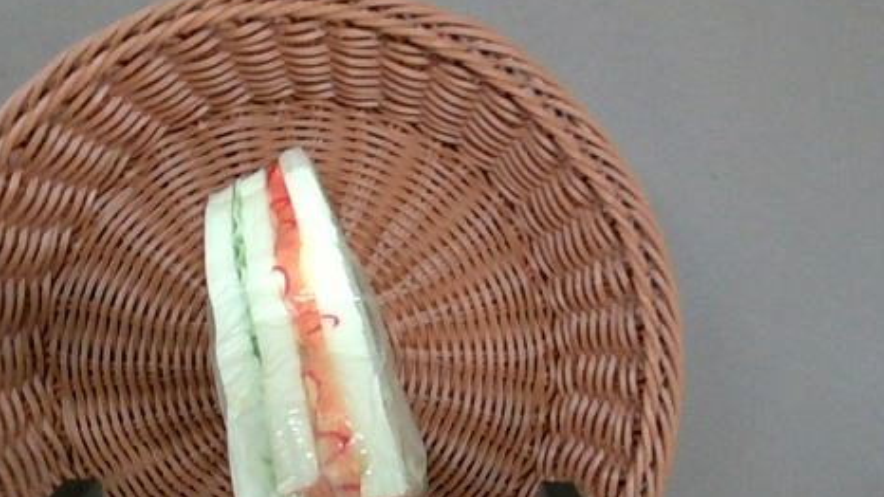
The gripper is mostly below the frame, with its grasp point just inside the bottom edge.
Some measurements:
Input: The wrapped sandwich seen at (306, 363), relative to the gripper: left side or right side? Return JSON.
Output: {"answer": "left"}
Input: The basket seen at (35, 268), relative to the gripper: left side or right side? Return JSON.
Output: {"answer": "left"}
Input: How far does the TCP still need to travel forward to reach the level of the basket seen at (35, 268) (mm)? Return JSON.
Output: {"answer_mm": 142}
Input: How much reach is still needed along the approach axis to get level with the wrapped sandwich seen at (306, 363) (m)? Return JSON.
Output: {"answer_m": 0.064}
